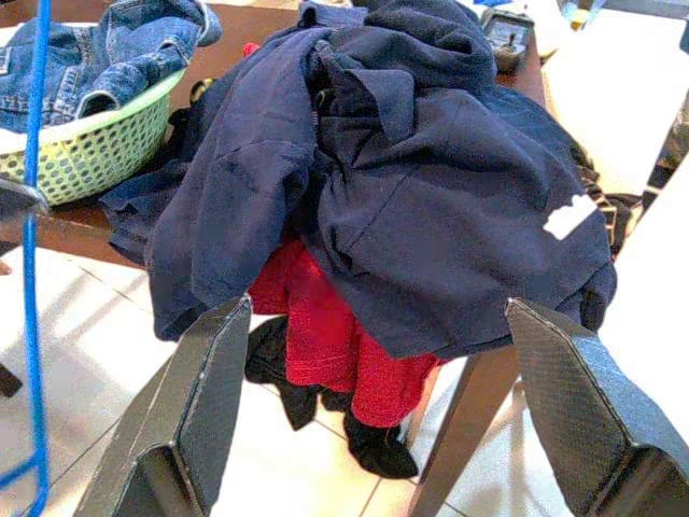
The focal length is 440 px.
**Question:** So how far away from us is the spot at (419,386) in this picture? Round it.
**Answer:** 42 cm

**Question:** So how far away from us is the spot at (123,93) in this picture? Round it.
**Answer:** 36 cm

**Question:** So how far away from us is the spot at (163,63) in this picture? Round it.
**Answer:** 40 cm

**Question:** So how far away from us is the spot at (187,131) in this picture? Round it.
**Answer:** 47 cm

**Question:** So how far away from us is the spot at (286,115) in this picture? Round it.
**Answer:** 33 cm

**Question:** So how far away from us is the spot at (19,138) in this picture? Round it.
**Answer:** 34 cm

